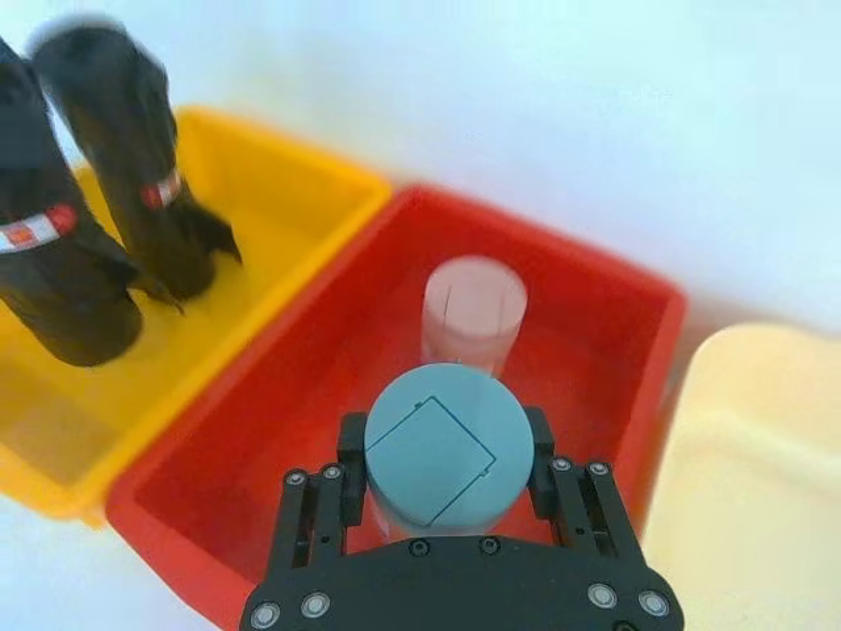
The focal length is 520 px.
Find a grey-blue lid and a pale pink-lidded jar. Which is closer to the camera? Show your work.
Grey-blue lid: pixel (447, 447), depth ≈ 14.0 cm
Pale pink-lidded jar: pixel (475, 309), depth ≈ 24.9 cm
Compare the depths: 14.0 < 24.9
Closer: grey-blue lid
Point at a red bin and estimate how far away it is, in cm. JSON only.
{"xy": [603, 354], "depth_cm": 33.0}
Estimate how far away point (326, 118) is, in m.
0.345
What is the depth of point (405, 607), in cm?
9.1
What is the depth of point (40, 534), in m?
0.254
